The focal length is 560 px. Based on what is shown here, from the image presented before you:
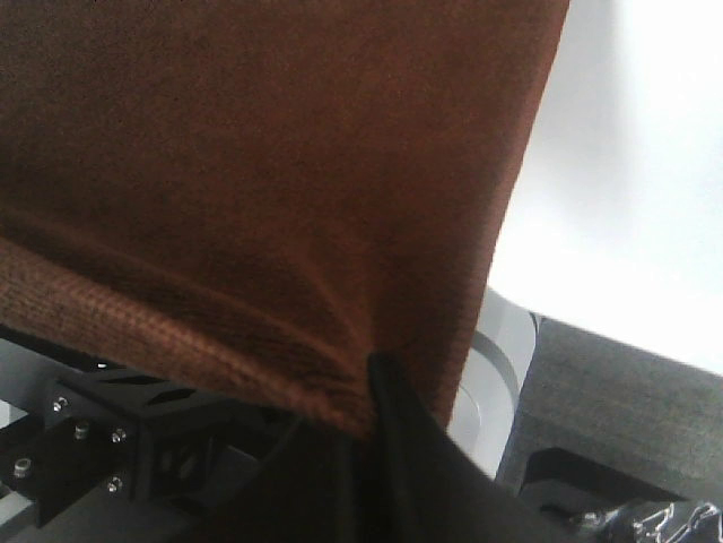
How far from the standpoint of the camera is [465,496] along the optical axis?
0.07m

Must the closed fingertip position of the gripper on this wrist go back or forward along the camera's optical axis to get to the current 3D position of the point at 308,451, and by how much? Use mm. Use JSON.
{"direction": "back", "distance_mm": 40}

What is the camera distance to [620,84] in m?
0.24

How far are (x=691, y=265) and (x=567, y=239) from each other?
0.169 feet

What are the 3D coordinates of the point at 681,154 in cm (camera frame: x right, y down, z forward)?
(13.4, -4.1, 24.0)

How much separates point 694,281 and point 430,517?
231 mm

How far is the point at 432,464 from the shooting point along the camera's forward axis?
0.254ft

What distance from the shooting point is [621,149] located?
0.25m

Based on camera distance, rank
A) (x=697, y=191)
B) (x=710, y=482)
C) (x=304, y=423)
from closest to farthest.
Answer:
(x=304, y=423) < (x=697, y=191) < (x=710, y=482)

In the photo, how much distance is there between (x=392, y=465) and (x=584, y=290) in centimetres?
21.7

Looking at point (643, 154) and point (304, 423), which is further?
point (643, 154)

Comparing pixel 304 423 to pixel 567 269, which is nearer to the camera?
pixel 304 423

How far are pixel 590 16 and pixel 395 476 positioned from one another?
22.9 cm

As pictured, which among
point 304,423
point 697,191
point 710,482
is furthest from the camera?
point 710,482

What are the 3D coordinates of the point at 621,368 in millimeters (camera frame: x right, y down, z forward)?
(478, 213, 1047)

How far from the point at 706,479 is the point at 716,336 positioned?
1.00 metres

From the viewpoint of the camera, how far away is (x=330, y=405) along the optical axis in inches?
3.69

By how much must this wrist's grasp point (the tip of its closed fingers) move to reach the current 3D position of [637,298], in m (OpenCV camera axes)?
(0.126, -0.010, 0.140)

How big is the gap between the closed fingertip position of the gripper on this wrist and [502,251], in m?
0.18

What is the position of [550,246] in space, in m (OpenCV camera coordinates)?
(0.090, -0.003, 0.269)

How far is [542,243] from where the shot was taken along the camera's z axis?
10.65 inches

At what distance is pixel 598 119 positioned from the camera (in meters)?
0.25

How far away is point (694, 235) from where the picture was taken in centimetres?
24.5

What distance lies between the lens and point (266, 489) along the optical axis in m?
0.07

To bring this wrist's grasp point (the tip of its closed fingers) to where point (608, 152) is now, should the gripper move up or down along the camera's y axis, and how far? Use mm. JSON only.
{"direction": "up", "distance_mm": 75}

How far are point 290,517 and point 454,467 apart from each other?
0.080 ft
